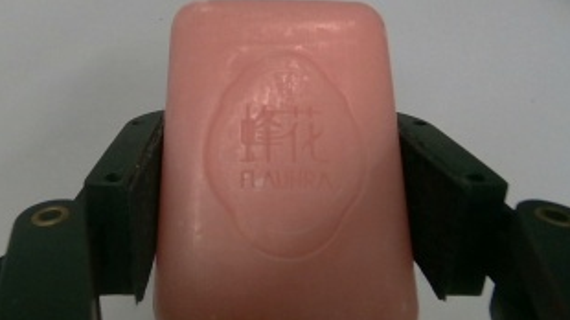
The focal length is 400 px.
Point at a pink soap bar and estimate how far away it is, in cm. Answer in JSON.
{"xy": [284, 260], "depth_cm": 7.1}
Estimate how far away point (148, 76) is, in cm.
17.6
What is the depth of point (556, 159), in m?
0.169
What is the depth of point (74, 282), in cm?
5.2
